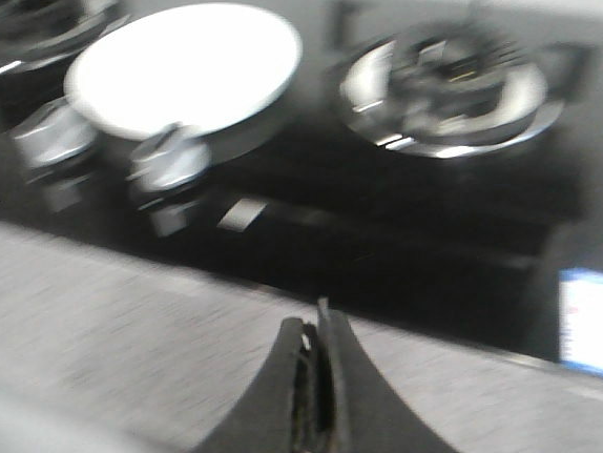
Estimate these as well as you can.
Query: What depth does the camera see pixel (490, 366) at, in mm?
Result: 281mm
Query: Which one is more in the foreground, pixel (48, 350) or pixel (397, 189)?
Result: pixel (48, 350)
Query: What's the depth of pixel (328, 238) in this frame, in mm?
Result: 341mm
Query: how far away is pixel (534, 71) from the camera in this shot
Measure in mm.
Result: 443mm
